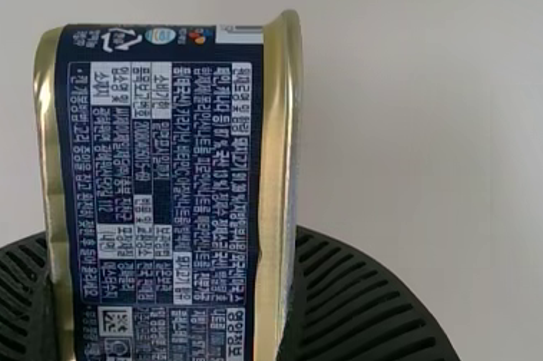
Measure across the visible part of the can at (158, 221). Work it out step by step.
Actual size ≈ 4.6 cm
Edge pixels: (46, 221), (294, 221)
Size in pixels = 294 - 46 = 248 px
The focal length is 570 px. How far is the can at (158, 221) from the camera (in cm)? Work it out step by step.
Distance from the camera = focal length * actual size / size in pixels = 570 * 4.6 / 248 = 10.6 cm
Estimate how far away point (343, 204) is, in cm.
23.2
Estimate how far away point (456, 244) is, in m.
0.235
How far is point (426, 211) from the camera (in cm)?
23.2
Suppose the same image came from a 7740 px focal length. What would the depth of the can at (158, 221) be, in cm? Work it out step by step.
Distance from the camera = focal length * actual size / size in pixels = 7740 * 4.6 / 248 = 143.6 cm
